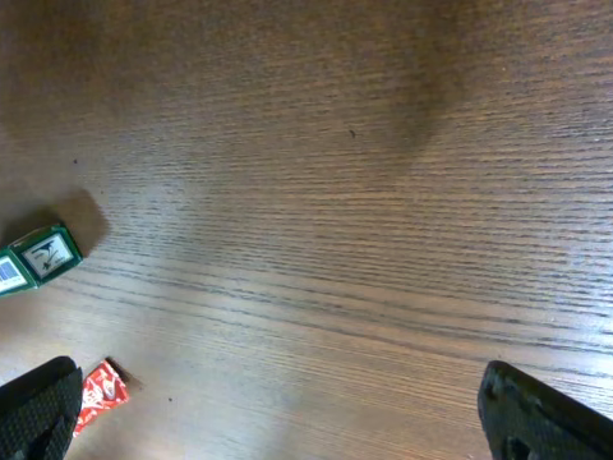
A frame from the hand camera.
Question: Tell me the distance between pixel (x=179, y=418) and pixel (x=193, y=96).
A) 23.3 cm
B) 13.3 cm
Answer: A) 23.3 cm

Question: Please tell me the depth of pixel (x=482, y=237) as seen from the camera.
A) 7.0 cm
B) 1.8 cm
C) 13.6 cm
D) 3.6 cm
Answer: C) 13.6 cm

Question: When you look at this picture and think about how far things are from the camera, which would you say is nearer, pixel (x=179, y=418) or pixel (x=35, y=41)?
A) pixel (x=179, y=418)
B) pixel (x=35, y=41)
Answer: B) pixel (x=35, y=41)

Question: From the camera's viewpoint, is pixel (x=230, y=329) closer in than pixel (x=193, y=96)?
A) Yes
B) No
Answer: B) No

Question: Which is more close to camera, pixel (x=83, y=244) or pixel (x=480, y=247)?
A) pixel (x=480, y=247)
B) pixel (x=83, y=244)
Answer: A) pixel (x=480, y=247)

